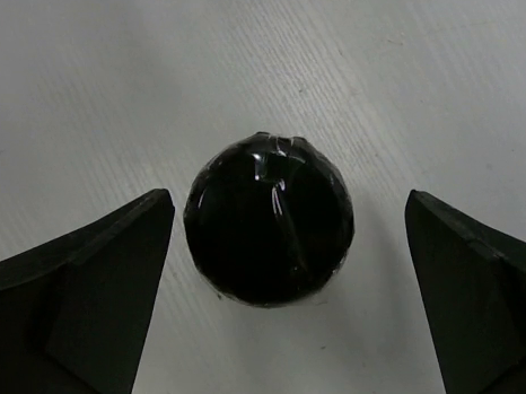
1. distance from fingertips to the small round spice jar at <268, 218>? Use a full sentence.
The gap from the gripper tips to the small round spice jar at <268, 218> is around 48 millimetres.
